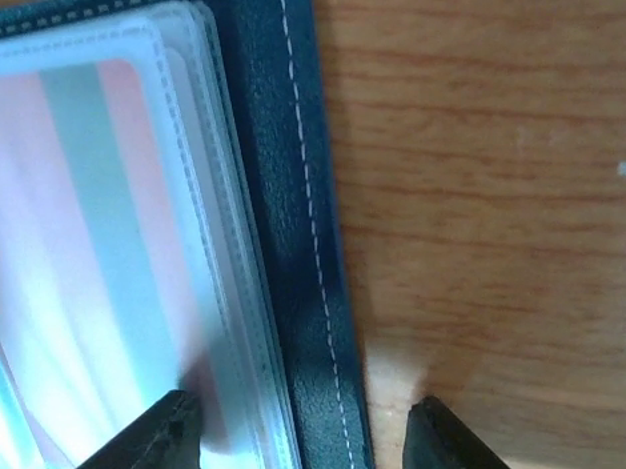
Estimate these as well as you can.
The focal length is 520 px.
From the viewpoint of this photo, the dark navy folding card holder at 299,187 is 8.2 cm away.
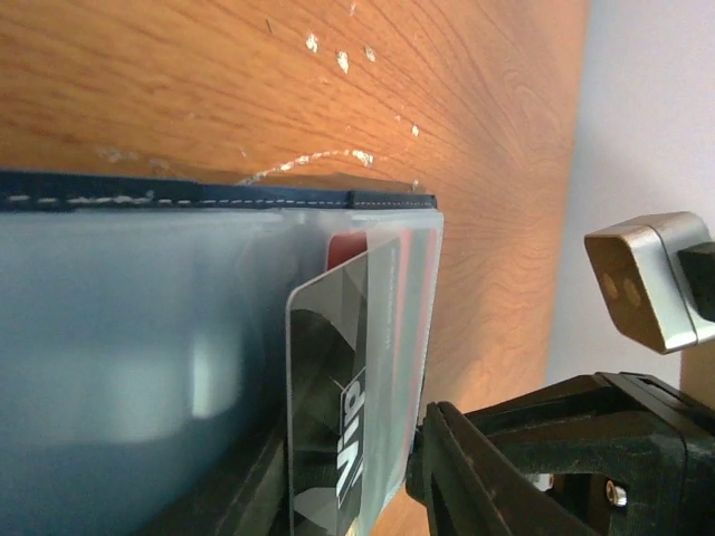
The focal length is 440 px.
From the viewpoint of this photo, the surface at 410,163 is 14.5 cm away.
